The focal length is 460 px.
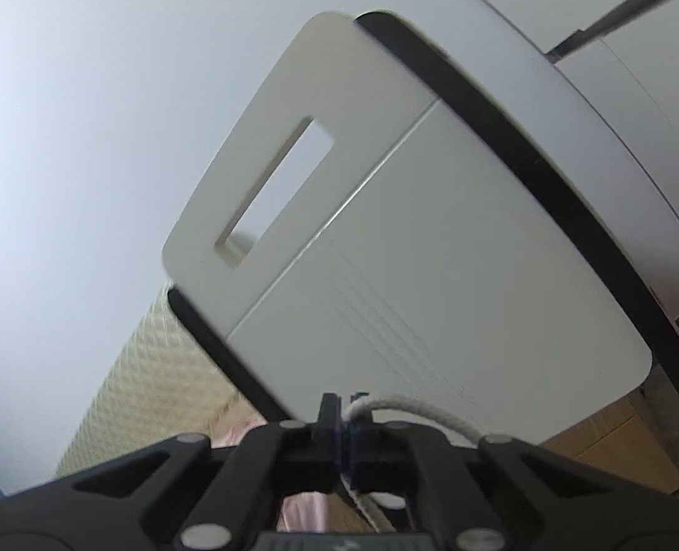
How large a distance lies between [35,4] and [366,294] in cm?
160.6

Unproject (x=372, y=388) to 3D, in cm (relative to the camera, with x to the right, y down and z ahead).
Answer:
(2.7, 9.4, 37.9)

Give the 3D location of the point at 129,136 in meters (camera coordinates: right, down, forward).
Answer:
(-0.591, -0.396, 1.184)

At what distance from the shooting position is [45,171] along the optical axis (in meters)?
1.309

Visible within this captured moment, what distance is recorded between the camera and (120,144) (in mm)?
1201

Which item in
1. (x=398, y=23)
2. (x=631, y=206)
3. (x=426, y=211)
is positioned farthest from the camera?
(x=631, y=206)

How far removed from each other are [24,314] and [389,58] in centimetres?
182.6

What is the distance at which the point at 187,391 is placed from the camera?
123.4cm

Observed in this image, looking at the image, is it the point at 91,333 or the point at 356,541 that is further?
the point at 91,333

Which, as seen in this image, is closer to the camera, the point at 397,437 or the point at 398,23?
the point at 397,437

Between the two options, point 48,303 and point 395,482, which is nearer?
point 395,482

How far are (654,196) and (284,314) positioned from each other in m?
0.952

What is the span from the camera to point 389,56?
0.920 ft

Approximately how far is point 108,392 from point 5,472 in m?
1.584

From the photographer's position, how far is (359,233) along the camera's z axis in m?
0.336

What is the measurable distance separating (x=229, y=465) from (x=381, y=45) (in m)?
0.279

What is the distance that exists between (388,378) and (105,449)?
60.75 inches

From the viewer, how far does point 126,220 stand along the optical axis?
4.162ft

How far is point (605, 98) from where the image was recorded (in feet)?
2.462

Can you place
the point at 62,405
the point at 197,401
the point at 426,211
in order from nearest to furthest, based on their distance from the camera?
1. the point at 426,211
2. the point at 197,401
3. the point at 62,405

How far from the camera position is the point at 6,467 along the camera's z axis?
2.033 m

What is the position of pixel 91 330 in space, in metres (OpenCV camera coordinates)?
(-0.854, 0.181, 1.442)

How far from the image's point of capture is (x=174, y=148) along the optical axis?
1.157 meters
